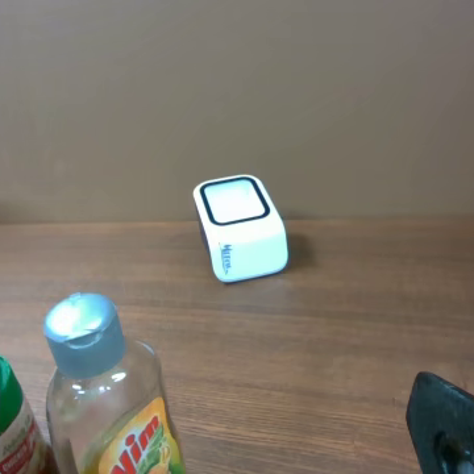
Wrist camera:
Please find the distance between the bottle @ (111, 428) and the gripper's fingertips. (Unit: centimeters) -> The gap is 11.1 cm.
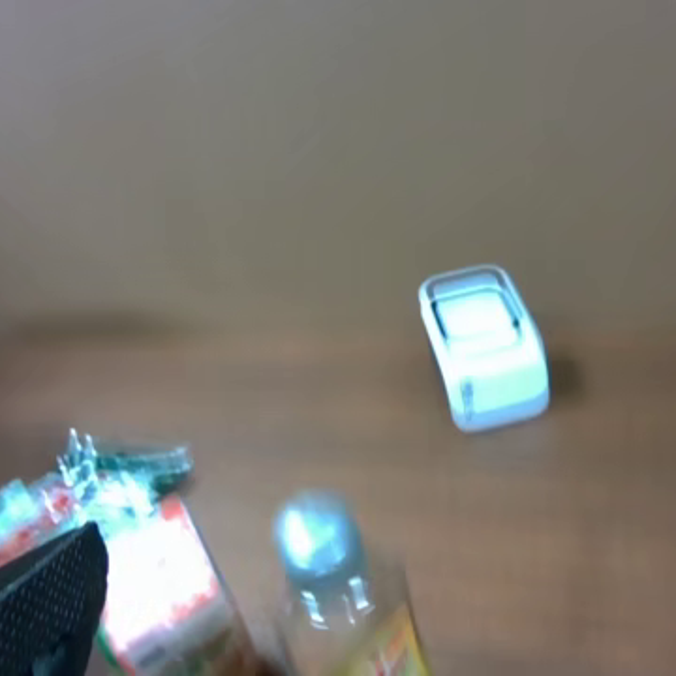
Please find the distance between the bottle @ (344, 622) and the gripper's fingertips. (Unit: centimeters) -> The gap is 15.4 cm.
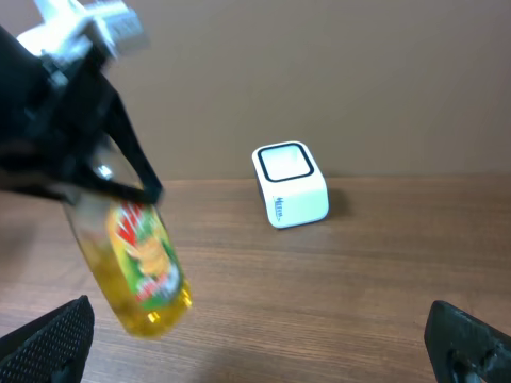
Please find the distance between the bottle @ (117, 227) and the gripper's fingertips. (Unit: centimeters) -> The gap is 15.3 cm.
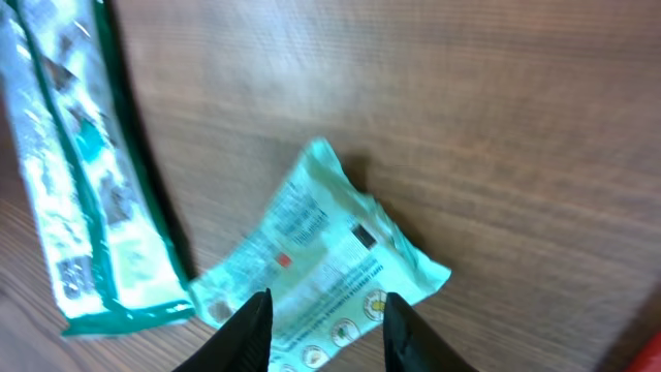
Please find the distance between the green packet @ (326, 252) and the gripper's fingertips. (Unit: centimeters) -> The gap is 4.8 cm.
